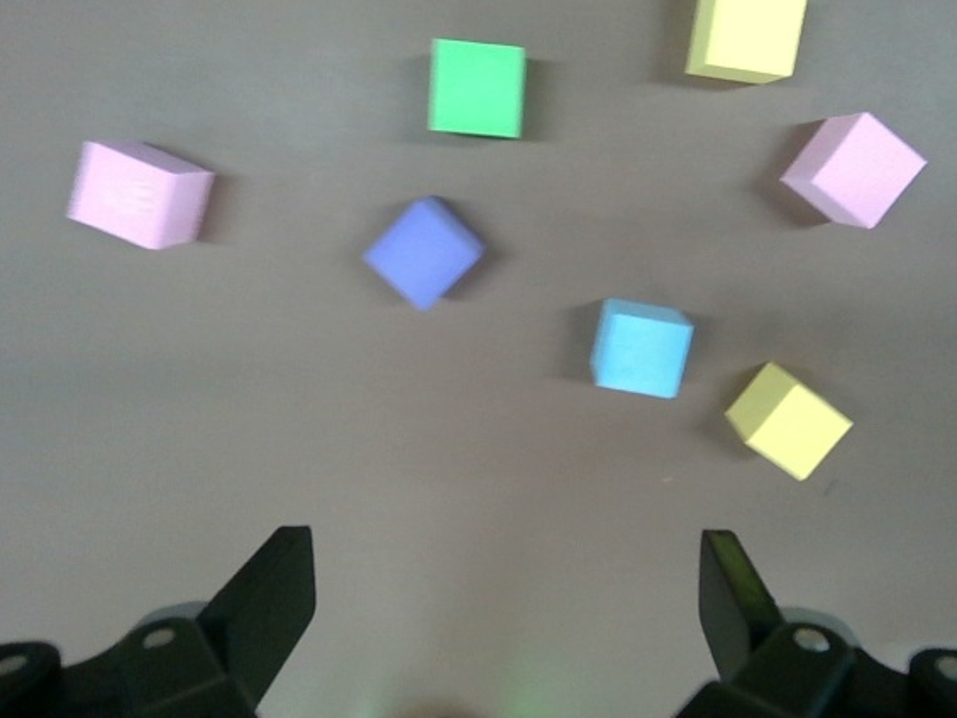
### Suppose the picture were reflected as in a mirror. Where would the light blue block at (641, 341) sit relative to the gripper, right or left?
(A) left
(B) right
(A) left

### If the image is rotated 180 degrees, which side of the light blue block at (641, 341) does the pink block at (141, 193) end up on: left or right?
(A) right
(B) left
(A) right

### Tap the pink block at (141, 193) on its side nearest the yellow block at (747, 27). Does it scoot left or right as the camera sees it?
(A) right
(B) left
(B) left

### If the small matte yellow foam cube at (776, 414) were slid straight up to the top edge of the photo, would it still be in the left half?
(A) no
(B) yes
(A) no

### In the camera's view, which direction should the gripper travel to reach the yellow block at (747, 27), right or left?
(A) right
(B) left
(A) right

